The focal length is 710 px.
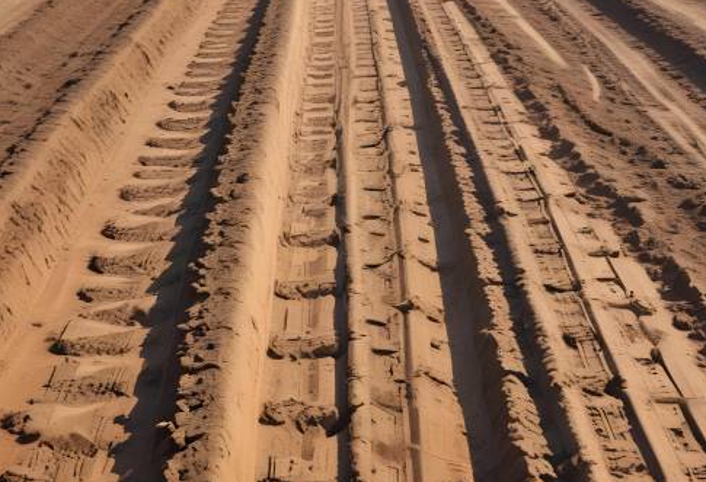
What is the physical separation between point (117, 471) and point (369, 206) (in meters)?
2.87

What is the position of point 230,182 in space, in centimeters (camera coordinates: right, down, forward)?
(-100, -48, 578)

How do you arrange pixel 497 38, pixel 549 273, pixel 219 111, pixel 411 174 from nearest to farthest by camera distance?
pixel 549 273
pixel 411 174
pixel 219 111
pixel 497 38

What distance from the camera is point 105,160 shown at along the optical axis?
6663mm

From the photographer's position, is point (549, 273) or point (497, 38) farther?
point (497, 38)

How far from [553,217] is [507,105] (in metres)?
2.19

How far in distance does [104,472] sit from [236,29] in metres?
7.72

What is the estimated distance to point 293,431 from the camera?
152 inches

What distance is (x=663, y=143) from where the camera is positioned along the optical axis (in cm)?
666

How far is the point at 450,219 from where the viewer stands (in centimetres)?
565

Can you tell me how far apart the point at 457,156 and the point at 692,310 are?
242 centimetres

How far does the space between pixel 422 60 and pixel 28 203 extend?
16.2 ft

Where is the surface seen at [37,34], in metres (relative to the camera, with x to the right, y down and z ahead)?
(-4.20, -2.75, 9.24)

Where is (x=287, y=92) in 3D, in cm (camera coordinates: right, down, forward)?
(-72, -163, 768)

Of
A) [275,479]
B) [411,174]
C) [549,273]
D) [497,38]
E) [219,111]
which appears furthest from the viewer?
[497,38]

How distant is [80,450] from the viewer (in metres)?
3.75

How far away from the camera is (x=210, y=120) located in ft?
24.1

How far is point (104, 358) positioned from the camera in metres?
4.35

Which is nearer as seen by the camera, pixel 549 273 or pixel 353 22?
pixel 549 273

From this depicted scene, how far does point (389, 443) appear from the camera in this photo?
3.77m

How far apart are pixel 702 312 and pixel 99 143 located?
5390 mm

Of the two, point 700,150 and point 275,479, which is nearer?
point 275,479

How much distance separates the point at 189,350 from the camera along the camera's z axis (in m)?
4.18
